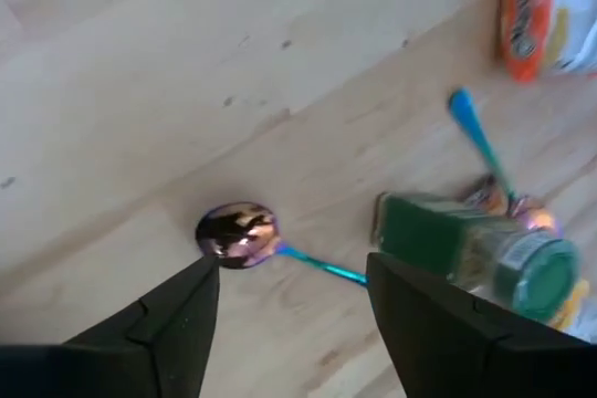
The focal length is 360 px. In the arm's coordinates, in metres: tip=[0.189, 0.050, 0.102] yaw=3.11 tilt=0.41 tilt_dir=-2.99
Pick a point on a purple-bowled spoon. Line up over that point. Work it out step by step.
Purple-bowled spoon: at (237, 234)
Spot straight below the gripper: (202, 189)
Error right in the picture ≈ 0.015 m
Error up in the picture ≈ -0.024 m
Picture right, in the arm's axes = (cos(yaw), sin(yaw)) = (cos(3.11), sin(3.11)) = (-1.000, 0.032)
Picture up, in the arm's axes = (-sin(yaw), cos(yaw)) = (-0.032, -1.000)
Move = error right * picture right + error up * picture up = 0.015 * (-1.000, 0.032) + (-0.024) * (-0.032, -1.000) = (-0.014, 0.024) m
Goal = tip + move = (0.189, 0.050) + (-0.014, 0.024) = (0.175, 0.074) m
Length of the move = sqrt((-0.014)^2 + 0.024^2) = 0.028 m
Lined up before moving (within 0.02 m)? 0.028 >= 0.02, so no
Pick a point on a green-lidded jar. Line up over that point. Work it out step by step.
Green-lidded jar: at (485, 249)
Spot straight below the gripper: (202, 189)
Error right in the picture ≈ 0.123 m
Error up in the picture ≈ -0.024 m
Picture right, in the arm's axes = (cos(yaw), sin(yaw)) = (cos(3.11), sin(3.11)) = (-1.000, 0.032)
Picture up, in the arm's axes = (-sin(yaw), cos(yaw)) = (-0.032, -1.000)
Move = error right * picture right + error up * picture up = 0.123 * (-1.000, 0.032) + (-0.024) * (-0.032, -1.000) = (-0.122, 0.028) m
Goal = tip + move = (0.189, 0.050) + (-0.122, 0.028) = (0.067, 0.078) m
Length of the move = sqrt((-0.122)^2 + 0.028^2) = 0.125 m
Lined up before moving (within 0.02 m)? 0.125 >= 0.02, so no
